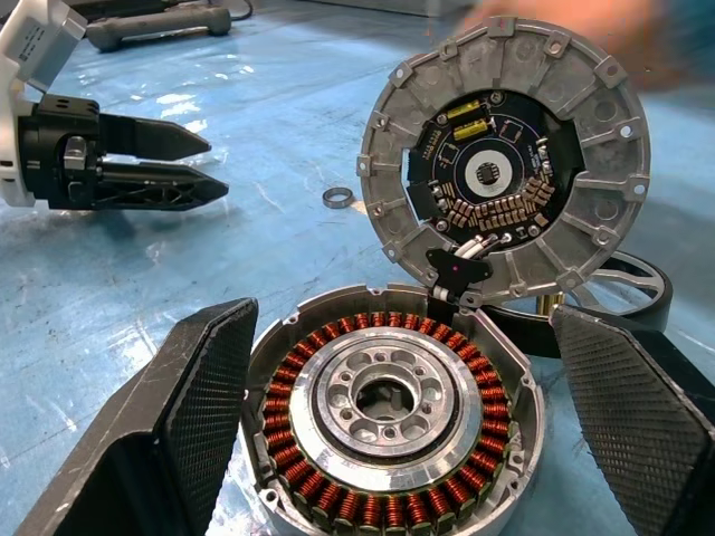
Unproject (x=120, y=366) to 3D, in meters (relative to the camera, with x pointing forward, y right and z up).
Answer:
(0.188, -0.100, -0.040)

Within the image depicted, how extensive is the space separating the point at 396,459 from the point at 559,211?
0.306ft

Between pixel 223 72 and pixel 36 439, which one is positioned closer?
pixel 36 439

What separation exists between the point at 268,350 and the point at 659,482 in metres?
0.114

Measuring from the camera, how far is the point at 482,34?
133mm

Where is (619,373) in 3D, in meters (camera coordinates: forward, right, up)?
(0.078, 0.047, -0.018)

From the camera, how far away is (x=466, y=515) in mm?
115

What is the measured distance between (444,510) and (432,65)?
0.131 m

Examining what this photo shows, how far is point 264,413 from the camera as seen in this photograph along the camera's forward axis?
13.7 cm

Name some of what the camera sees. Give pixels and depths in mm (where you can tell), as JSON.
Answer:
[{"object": "hinged lid", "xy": [504, 169], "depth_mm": 147}, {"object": "motor housing", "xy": [392, 413]}, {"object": "spoked rotor", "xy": [646, 297]}]

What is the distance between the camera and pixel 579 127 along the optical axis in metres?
0.132

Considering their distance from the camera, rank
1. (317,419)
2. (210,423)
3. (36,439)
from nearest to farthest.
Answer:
(210,423)
(317,419)
(36,439)

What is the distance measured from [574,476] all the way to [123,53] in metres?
0.782

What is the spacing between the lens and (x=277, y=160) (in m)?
0.337

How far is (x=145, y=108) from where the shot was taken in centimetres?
45.2

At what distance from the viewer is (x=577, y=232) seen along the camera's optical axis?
0.462 feet

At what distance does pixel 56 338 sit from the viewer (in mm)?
205

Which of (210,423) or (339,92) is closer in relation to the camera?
(210,423)
